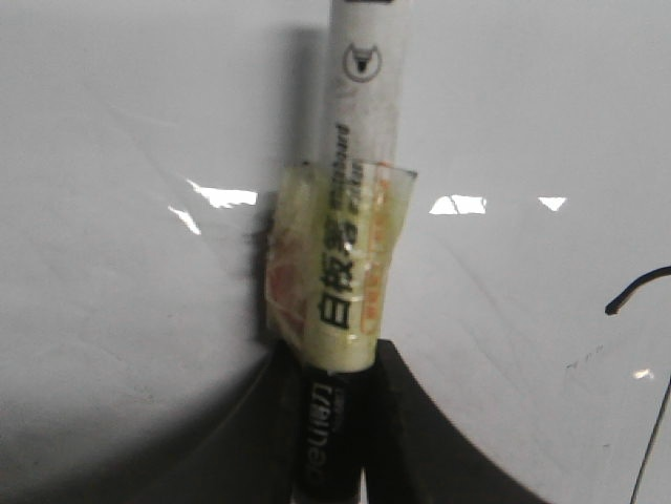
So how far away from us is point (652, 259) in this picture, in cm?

15.8 cm.

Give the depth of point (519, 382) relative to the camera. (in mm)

150 mm.

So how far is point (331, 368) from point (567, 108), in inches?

3.8 in.

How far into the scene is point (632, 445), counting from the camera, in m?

0.170 m.

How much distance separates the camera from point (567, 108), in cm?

13.9 cm.

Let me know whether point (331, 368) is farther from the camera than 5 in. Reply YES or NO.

NO.

